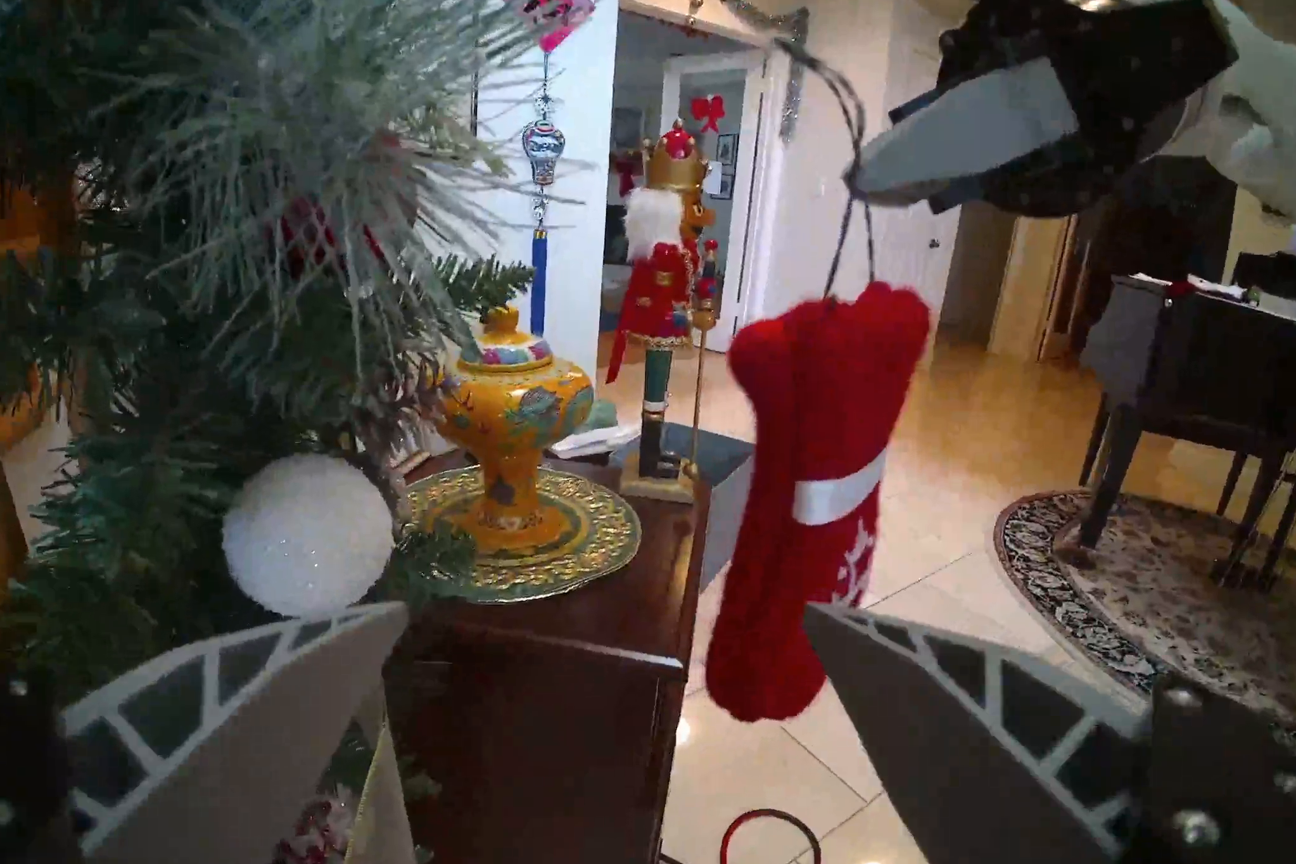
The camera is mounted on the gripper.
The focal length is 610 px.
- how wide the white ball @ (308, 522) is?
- Maybe 6 centimeters.
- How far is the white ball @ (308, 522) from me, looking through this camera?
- Looks like 23 centimeters.
